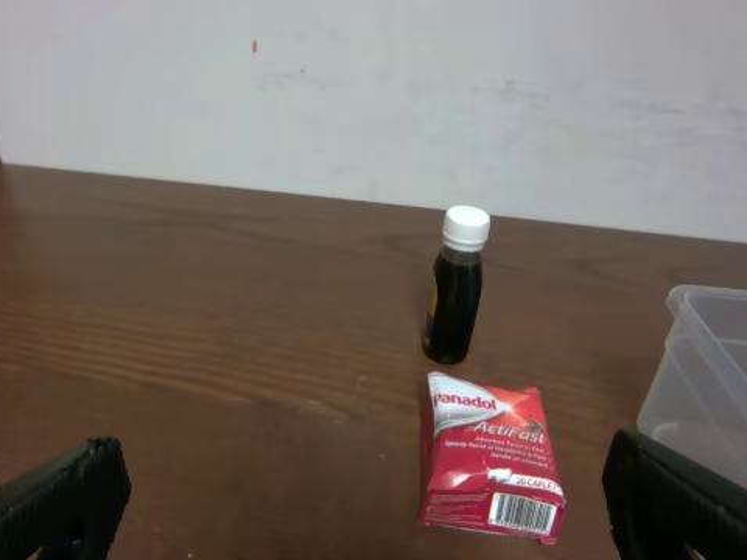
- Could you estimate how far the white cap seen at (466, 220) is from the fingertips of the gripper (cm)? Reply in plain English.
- Measured at the fingertips, my distance to the white cap seen at (466, 220) is 25.0 cm.
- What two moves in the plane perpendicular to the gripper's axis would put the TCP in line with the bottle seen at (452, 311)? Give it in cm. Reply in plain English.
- To line the gripper up with the bottle seen at (452, 311) in its own frame, it should move 6.7 cm to the right and 9.9 cm down.
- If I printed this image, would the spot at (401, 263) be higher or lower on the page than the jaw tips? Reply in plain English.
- In the image, the spot at (401, 263) appears higher than the jaw tips.
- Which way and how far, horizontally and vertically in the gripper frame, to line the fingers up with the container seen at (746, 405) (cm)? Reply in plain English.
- To line the gripper up with the container seen at (746, 405) in its own frame, it should move 17.7 cm to the right and 7.6 cm down.
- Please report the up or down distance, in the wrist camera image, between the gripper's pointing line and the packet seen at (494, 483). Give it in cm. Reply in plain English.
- In the gripper's frame, the packet seen at (494, 483) sits relative to its pointing line, up or down, at 12.7 cm down.
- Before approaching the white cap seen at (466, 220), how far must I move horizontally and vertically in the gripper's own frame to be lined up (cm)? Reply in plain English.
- The alignment correction needed for the white cap seen at (466, 220) in the tool frame is 7.2 cm to the right and 3.5 cm down.
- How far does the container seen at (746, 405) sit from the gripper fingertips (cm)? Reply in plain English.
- The gap between the jaw tips and the container seen at (746, 405) is about 22.0 cm.
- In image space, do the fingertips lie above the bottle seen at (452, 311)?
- No.
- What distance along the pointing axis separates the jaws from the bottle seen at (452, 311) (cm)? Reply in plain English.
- The approach-axis offset between the TCP and the bottle seen at (452, 311) is 23.2 cm.
